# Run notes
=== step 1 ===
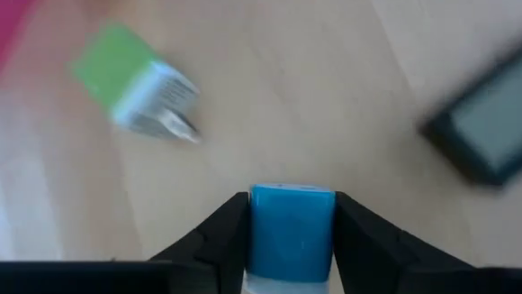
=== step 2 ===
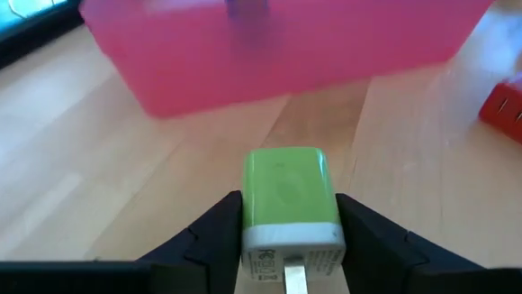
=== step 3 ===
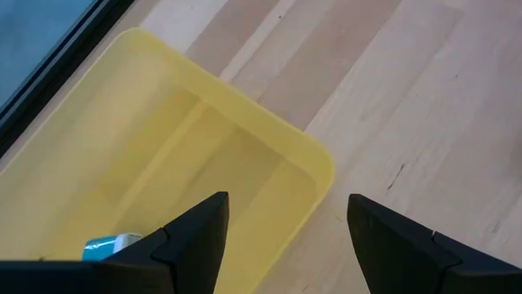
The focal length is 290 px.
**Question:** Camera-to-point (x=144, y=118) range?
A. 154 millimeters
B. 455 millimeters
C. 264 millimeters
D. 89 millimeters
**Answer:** C. 264 millimeters

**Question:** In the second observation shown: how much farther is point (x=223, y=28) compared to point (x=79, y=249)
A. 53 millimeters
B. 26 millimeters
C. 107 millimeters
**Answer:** B. 26 millimeters

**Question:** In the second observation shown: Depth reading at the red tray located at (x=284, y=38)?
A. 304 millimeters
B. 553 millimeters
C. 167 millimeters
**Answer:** C. 167 millimeters

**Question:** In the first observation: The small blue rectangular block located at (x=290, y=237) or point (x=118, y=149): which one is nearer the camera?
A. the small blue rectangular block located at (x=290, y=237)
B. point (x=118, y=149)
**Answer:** A. the small blue rectangular block located at (x=290, y=237)

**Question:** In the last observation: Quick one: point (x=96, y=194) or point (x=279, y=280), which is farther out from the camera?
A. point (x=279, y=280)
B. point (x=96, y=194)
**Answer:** B. point (x=96, y=194)

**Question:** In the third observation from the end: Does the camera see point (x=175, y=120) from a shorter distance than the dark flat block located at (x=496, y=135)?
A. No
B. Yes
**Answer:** A. No

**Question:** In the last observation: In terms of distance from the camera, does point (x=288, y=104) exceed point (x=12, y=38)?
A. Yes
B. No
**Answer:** B. No

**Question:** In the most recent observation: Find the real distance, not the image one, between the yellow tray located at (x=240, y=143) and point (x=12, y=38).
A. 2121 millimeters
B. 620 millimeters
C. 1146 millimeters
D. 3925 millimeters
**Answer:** A. 2121 millimeters

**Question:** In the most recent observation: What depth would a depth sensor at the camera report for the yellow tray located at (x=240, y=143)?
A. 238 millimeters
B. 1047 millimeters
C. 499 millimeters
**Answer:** A. 238 millimeters

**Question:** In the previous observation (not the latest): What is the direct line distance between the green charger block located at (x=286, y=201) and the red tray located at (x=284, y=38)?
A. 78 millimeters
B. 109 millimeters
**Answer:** B. 109 millimeters

